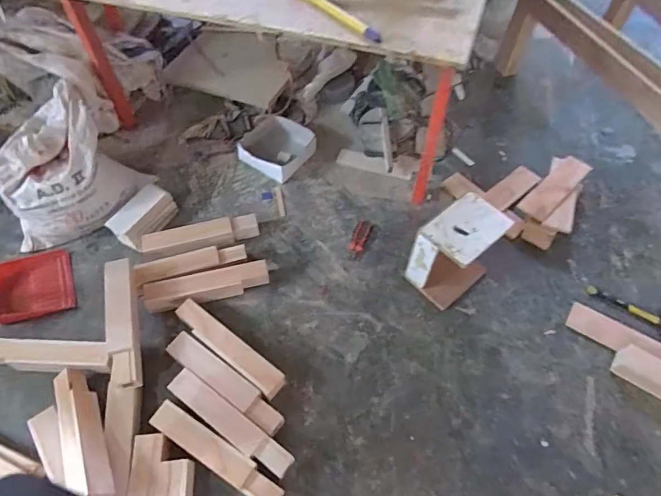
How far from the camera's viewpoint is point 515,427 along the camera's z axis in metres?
1.390

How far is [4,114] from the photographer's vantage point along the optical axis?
2.193 meters

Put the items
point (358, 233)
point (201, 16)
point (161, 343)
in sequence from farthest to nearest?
point (358, 233), point (161, 343), point (201, 16)

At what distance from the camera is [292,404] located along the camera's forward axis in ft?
4.714

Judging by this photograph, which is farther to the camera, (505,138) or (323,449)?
(505,138)

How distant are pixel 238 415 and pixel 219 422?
2.27 inches

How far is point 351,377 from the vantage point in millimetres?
1475

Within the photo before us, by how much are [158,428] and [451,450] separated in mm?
882

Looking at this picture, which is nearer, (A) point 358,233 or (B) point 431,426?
(B) point 431,426

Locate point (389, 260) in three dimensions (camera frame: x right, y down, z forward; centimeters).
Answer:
(22.5, 4.9, 172.5)

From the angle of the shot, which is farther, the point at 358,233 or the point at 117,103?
the point at 117,103

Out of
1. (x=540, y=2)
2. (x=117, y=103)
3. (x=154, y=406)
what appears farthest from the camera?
(x=117, y=103)

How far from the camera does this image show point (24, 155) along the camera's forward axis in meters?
1.605

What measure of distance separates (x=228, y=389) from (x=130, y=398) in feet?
0.970

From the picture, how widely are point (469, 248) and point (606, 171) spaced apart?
3.544 ft

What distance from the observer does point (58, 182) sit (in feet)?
5.283

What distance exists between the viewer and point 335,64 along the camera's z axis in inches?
83.58

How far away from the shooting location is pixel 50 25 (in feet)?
6.309

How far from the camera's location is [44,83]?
6.791ft

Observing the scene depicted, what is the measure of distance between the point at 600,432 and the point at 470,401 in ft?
1.233

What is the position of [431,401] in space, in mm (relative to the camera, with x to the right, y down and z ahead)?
(318, 486, 1423)

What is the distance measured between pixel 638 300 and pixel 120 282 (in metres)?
1.837

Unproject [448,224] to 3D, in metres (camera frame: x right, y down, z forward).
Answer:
(0.375, -0.075, 1.440)
